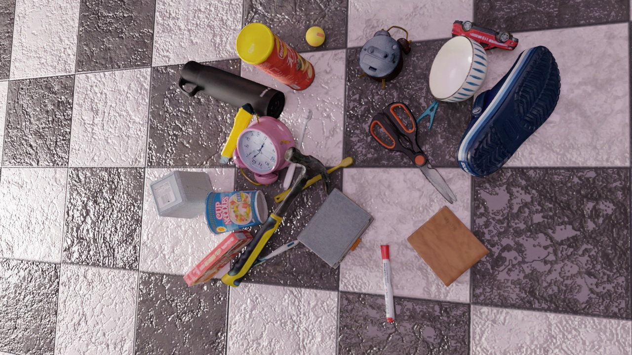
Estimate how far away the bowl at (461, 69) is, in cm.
81.8
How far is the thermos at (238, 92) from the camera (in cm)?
99.2
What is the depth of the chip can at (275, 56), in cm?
87.5
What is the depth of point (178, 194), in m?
0.946
